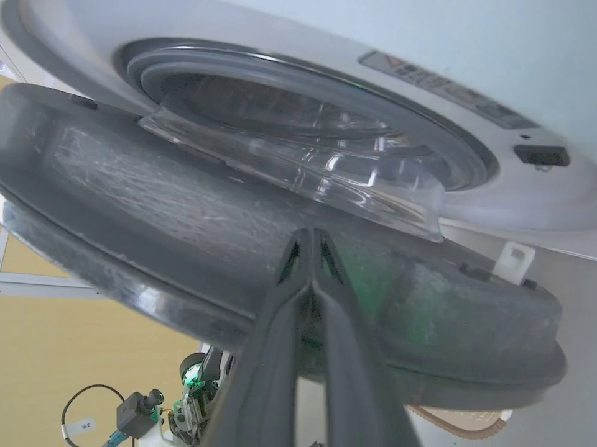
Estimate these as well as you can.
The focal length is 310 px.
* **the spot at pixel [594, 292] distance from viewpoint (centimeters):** 45.9
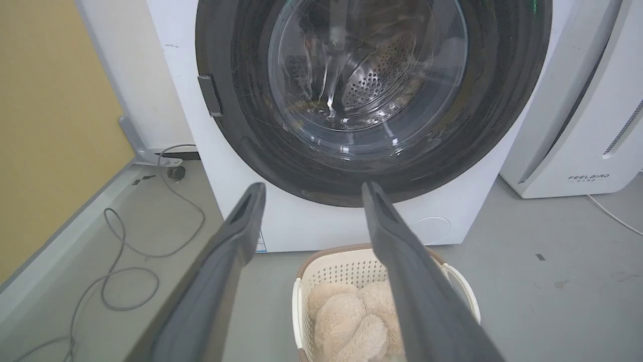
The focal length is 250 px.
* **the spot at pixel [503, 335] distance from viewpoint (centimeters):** 49.5
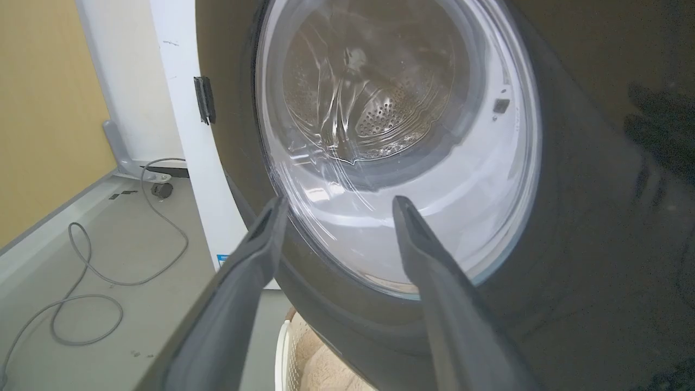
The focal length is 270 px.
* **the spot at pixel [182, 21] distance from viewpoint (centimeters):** 32.7
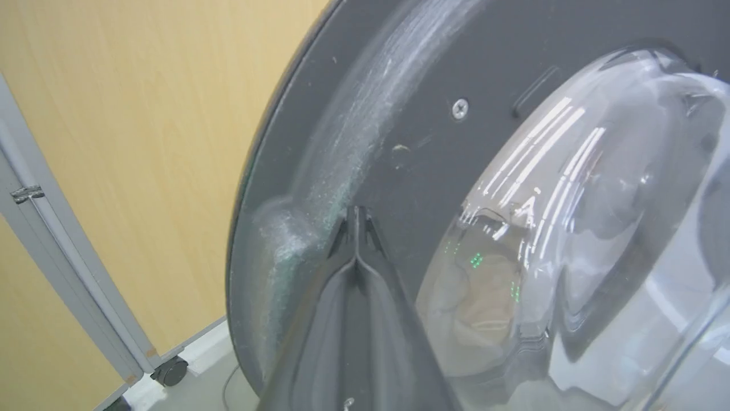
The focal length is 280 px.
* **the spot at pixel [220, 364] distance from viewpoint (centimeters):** 67.4
